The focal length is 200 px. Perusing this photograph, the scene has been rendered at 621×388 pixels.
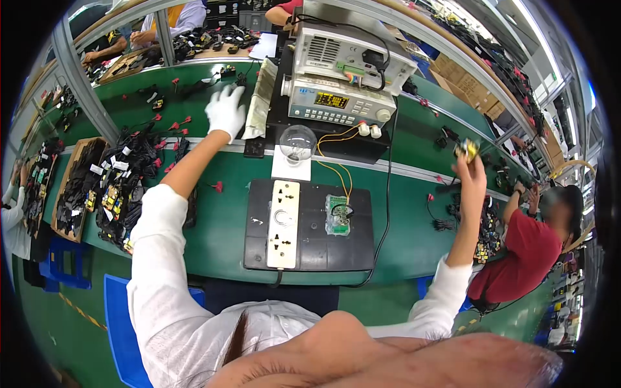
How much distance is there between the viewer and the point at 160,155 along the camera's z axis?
0.41m

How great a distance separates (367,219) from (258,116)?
37.1 cm

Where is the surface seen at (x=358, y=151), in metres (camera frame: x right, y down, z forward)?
(0.139, -0.135, 0.510)

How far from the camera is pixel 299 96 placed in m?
0.34

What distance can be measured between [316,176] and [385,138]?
0.668 ft

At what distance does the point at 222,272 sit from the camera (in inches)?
16.25

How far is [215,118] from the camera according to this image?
39.6 cm

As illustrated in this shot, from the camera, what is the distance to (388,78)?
12.35 inches

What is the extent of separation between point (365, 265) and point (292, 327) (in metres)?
0.21

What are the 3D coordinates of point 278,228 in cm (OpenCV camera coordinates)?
(-5.2, 4.9, 35.9)

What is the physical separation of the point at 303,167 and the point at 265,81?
328 millimetres

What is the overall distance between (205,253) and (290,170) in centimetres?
28.1

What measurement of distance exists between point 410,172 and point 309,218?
363 mm

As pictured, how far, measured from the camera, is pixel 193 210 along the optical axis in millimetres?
399

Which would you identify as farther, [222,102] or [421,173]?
[421,173]

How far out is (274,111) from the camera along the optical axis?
40.0 centimetres

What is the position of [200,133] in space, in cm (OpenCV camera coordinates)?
(-28.9, -18.7, 46.4)

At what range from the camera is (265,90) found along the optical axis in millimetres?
513

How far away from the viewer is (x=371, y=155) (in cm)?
51.7
